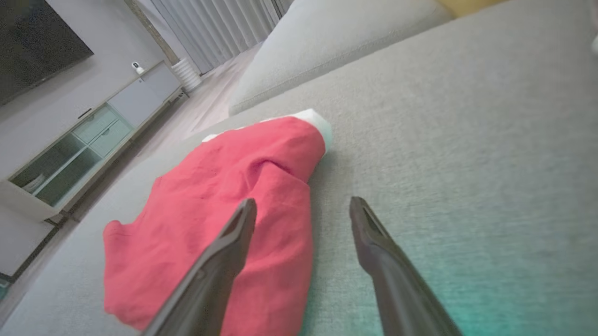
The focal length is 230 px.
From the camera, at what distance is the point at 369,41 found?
48.1cm

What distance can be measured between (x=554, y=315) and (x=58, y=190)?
244.1 cm

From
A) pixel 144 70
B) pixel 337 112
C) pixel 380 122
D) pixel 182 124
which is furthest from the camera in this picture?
pixel 144 70

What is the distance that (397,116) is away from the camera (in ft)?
0.583

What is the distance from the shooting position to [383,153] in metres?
0.158

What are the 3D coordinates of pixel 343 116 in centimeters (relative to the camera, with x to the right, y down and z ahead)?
(4.0, -4.6, 21.3)

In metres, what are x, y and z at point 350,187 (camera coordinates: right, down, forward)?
(0.034, 0.013, 0.151)

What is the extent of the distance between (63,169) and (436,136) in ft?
7.968

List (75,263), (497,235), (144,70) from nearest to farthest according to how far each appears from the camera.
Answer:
1. (497,235)
2. (75,263)
3. (144,70)

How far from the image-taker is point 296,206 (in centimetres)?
13.0

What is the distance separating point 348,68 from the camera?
31.2 centimetres

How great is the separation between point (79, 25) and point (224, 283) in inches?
137.67

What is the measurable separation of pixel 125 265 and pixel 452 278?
18.5 centimetres

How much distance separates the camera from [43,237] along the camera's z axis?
5.361 feet

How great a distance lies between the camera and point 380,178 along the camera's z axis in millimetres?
145

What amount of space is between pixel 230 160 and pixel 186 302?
13.2 cm

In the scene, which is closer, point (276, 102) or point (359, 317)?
point (359, 317)

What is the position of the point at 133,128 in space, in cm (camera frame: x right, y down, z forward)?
(-159.3, -37.9, 223.4)

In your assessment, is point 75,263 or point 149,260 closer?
point 149,260

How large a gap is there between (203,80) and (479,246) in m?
3.843

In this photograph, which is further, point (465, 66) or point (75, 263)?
point (75, 263)

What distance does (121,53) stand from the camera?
8.764ft

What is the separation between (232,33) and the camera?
3.545 metres
